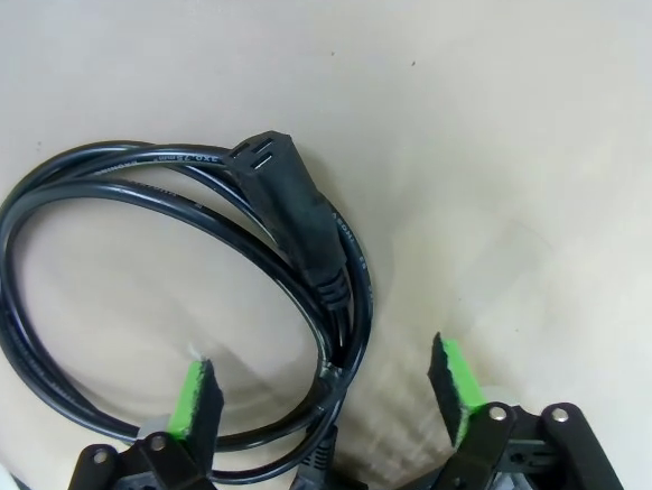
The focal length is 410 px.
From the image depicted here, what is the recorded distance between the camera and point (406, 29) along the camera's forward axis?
116 millimetres

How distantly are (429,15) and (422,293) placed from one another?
100 mm

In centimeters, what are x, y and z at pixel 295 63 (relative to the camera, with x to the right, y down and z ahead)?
(-1.0, -5.7, 11.9)

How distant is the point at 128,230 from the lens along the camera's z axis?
137 mm

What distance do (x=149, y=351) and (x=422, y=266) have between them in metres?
0.116

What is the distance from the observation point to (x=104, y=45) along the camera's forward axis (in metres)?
0.112

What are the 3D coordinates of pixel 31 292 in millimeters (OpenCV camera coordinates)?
(-128, 19, 144)

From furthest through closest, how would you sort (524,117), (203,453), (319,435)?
(319,435)
(524,117)
(203,453)

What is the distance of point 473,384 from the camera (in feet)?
0.366

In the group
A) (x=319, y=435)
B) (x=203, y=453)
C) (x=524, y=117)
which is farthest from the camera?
(x=319, y=435)

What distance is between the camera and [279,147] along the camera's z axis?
0.098 metres

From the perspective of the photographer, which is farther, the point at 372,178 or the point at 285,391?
the point at 285,391

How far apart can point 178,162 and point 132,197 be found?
18 mm

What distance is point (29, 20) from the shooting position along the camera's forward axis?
10.5 centimetres

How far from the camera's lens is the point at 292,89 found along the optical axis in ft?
0.402

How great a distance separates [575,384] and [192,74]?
0.221m

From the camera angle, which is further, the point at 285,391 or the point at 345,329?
the point at 285,391

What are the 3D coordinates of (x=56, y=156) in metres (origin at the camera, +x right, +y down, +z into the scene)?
(-0.094, -0.032, 0.119)

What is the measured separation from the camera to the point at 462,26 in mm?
116

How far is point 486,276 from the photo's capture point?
14.9 cm

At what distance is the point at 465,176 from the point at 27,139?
0.534 ft

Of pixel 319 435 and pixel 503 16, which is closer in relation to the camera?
pixel 503 16

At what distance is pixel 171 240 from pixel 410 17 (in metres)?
0.111
